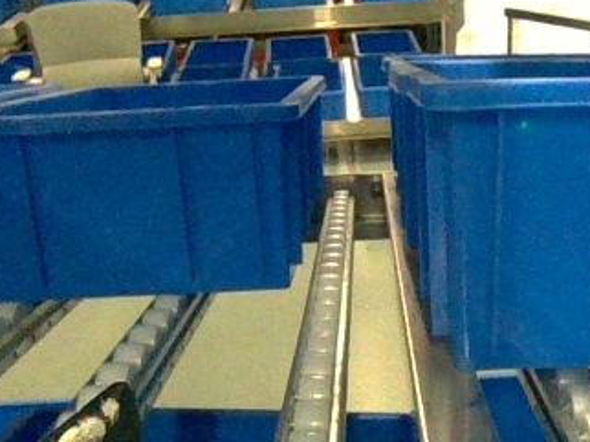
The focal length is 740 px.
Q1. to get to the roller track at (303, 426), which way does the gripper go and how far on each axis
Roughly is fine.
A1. left by 6 centimeters, down by 26 centimeters, forward by 25 centimeters

